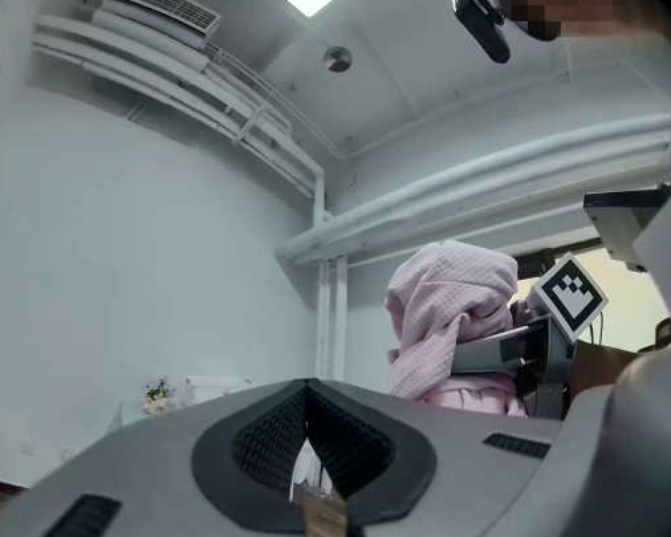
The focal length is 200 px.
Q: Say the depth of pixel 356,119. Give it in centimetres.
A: Approximately 176.9 centimetres.
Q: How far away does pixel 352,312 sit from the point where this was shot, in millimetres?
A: Approximately 1658 millimetres.
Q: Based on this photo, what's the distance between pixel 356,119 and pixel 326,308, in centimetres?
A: Approximately 183.3 centimetres.
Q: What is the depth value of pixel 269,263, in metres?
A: Approximately 1.678 metres.
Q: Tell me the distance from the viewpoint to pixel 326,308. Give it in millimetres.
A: Approximately 1608 millimetres.
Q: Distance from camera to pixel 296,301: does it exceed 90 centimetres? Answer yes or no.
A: Yes.
